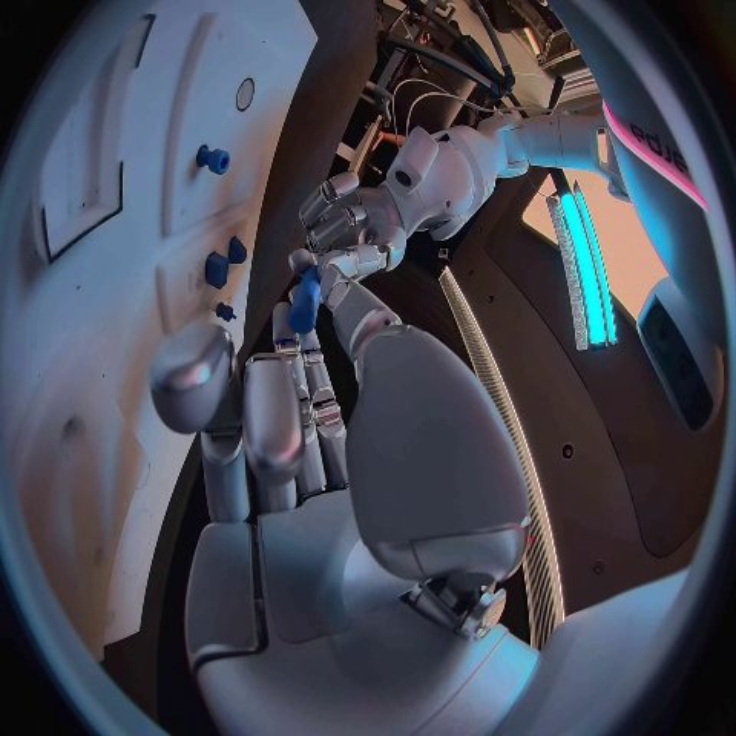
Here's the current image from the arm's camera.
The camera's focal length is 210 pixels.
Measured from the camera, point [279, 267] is 19.3 inches away.
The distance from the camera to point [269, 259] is 14.6 inches.
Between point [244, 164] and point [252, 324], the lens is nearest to point [244, 164].
